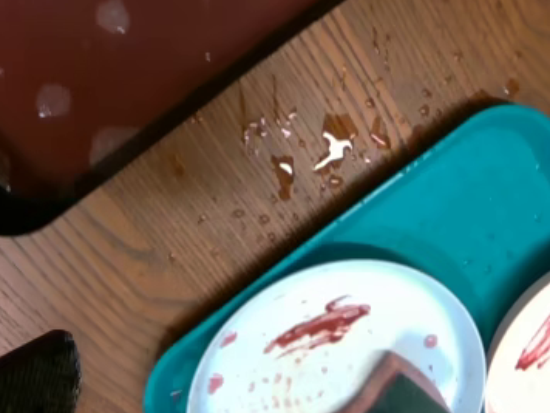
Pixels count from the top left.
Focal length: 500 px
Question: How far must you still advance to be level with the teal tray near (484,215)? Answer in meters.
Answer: Around 0.208 m to go.

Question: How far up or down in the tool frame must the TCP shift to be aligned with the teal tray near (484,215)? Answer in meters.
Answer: The gripper should go 0.089 m down.

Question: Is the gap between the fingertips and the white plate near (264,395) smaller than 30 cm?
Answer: Yes

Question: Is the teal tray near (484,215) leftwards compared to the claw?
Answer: No

